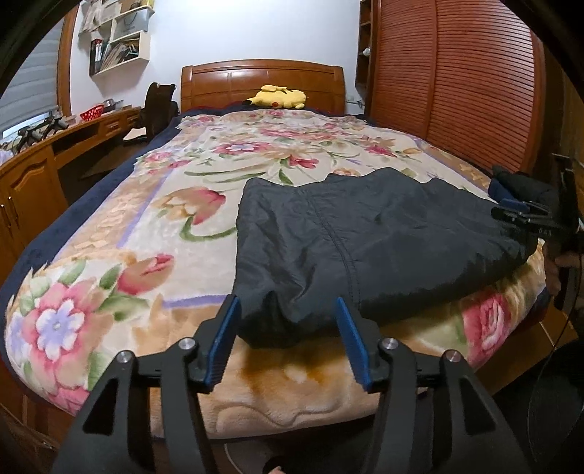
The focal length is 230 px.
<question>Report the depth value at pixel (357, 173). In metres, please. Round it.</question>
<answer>0.57 metres</answer>
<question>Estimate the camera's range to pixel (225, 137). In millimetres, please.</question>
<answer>870 millimetres</answer>
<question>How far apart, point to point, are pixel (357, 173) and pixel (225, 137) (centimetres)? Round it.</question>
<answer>61 centimetres</answer>
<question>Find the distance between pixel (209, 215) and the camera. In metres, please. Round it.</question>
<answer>0.36 metres</answer>
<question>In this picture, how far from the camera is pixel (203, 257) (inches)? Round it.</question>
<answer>10 inches</answer>
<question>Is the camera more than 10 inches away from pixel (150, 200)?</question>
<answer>Yep</answer>
